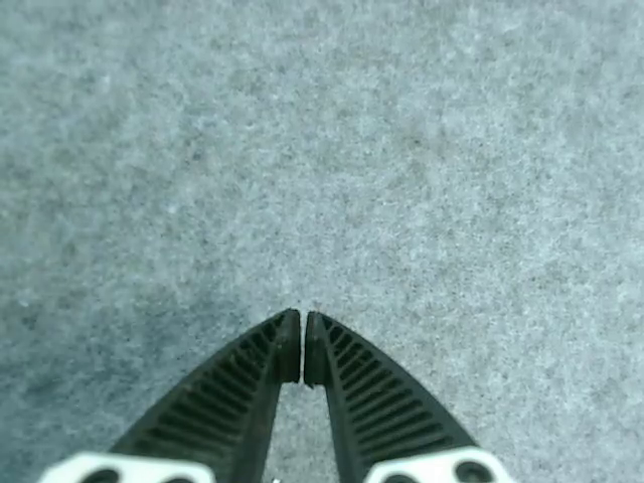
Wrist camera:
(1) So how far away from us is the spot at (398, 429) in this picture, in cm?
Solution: About 8.7 centimetres
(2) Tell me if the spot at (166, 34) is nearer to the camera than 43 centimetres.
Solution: Yep
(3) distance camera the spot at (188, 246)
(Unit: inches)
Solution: About 6.3 inches
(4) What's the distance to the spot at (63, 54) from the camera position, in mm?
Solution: About 168 millimetres
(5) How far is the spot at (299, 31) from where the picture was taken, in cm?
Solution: About 18.9 centimetres
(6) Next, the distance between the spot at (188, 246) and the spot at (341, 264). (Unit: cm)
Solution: About 5.5 centimetres
